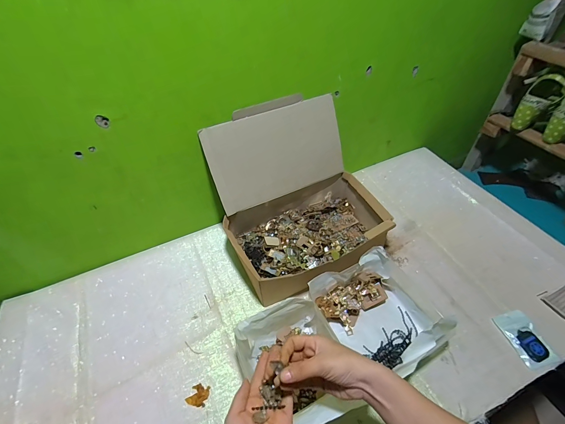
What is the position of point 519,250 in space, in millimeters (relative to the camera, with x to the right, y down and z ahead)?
(540, 88, 657)

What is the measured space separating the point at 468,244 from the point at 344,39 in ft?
1.763

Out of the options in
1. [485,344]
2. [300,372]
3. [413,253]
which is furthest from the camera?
[413,253]

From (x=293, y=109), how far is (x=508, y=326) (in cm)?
60.6

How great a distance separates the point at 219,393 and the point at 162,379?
10.9cm

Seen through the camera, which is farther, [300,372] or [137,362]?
[137,362]

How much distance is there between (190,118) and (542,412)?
4.739 feet

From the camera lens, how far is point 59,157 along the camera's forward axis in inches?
19.53

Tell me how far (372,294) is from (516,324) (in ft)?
0.897

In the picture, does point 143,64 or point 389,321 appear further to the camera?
point 389,321

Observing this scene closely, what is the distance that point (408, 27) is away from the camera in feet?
2.122

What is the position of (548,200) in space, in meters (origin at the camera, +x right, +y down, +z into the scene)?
(0.862, -0.038, 0.934)

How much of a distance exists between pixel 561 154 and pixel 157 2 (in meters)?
0.957

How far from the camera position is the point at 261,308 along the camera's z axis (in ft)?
1.984

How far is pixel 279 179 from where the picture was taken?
2.251ft

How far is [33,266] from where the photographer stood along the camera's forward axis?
0.618 meters

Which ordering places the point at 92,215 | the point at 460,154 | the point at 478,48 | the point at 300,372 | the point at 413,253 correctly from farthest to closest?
the point at 460,154 > the point at 478,48 > the point at 413,253 > the point at 92,215 > the point at 300,372

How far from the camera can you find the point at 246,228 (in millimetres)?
699

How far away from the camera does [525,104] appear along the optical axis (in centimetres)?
74.8

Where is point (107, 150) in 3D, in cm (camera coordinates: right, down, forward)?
(-31.7, -11.2, 52.2)

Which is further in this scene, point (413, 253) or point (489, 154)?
point (489, 154)

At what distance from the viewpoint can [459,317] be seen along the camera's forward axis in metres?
0.572

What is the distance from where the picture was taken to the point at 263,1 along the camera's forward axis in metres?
0.477
